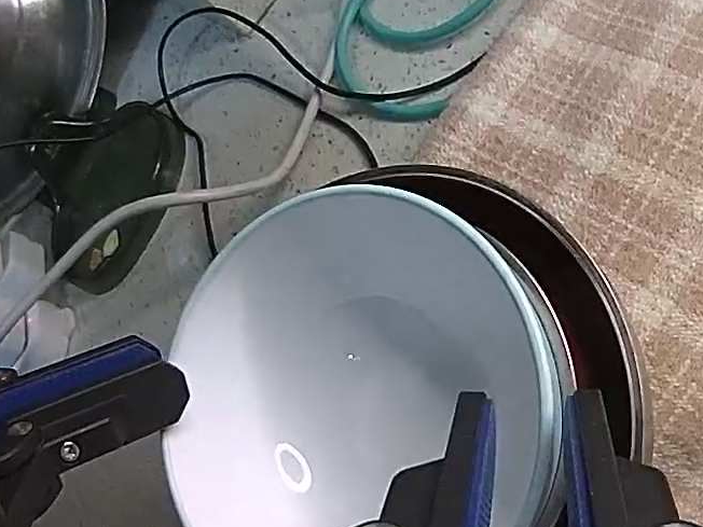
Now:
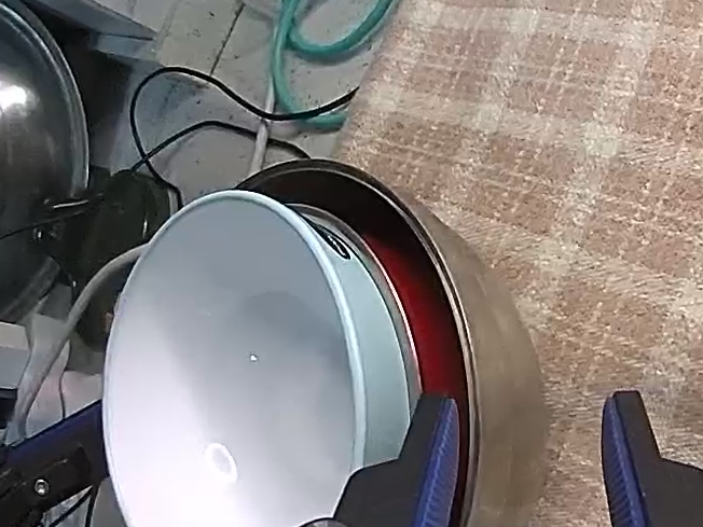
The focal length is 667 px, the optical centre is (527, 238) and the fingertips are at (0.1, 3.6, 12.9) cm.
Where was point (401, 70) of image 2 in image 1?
[508, 85]
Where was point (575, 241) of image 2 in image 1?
[670, 298]
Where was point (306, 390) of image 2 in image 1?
[399, 403]
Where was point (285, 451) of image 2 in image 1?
[364, 464]
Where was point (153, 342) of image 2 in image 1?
[237, 321]
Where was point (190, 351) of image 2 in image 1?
[277, 339]
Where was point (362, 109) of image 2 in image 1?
[460, 114]
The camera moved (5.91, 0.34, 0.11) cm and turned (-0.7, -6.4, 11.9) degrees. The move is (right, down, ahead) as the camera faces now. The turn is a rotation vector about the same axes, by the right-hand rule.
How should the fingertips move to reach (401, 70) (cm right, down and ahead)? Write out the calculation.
Match in image 1: (508, 85)
Lens distortion: small
With the camera's turn undone = (508, 85) rotated by (0.7, 6.4, -11.9) degrees = (550, 76)
Shift in x = 550 - 401 = 149 px
Pixels from centre = 550 - 527 = 23 px
Depth = (focal length * move right - pixels from centre * move ahead) / shift = (667 * 5.91 - 23 * 0.11) / 149 = (3941.97 - 2.53) / 149 = 3939.44 / 149 = 26.4 cm
Right of the camera ≈ -5.2 cm
Down from the camera ≈ -6.9 cm
From the fingertips = (right, down, depth) - fingertips = (-5.2, -6.9, 26.4) - (0.1, 3.6, 12.9) = (-5.3, -10.5, 13.5) cm
Between the fingers? no
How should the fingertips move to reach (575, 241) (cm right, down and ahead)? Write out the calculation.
Match in image 1: (670, 298)
Lens distortion: small
With the camera's turn undone = (670, 298) rotated by (0.7, 6.4, -11.9) degrees = (758, 252)
Shift in x = 758 - 575 = 183 px
Pixels from centre = 758 - 527 = 231 px
Depth = (focal length * move right - pixels from centre * move ahead) / shift = (667 * 5.91 - 231 * 0.11) / 183 = (3941.97 - 25.41) / 183 = 3916.56 / 183 = 21.4 cm
Right of the camera = (x - centre x) * depth / focal length = (575 - 527) * 21.4 / 667 = 1.5 cm
Down from the camera = (y - centre y) * depth / focal length = (241 - 238) * 21.4 / 667 = 0.1 cm
From the fingertips = (right, down, depth) - fingertips = (1.5, 0.1, 21.4) - (0.1, 3.6, 12.9) = (1.4, -3.5, 8.5) cm
Between the fingers? no
